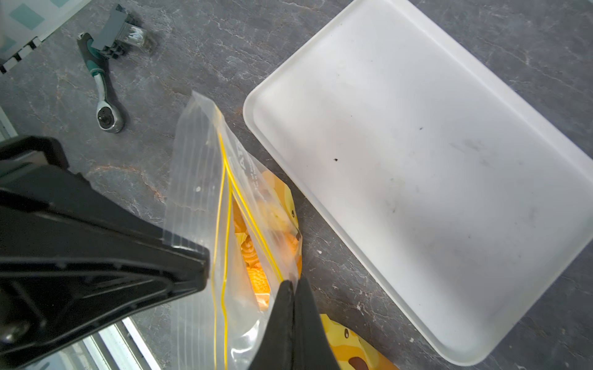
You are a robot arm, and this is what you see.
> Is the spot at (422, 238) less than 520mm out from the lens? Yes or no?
Yes.
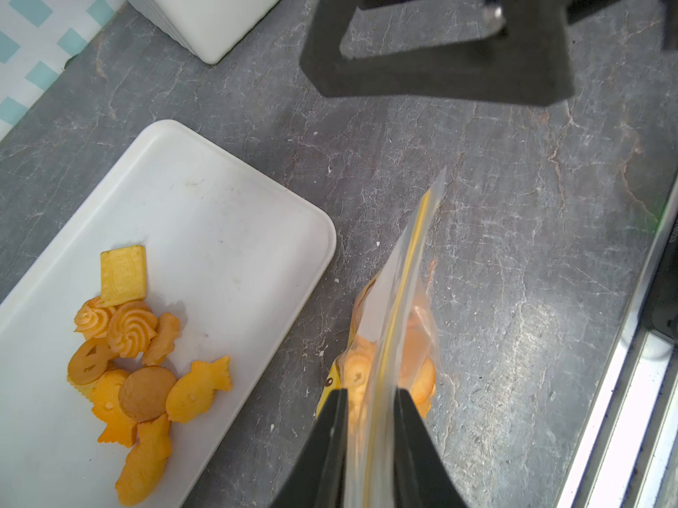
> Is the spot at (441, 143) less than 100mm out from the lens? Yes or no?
No.
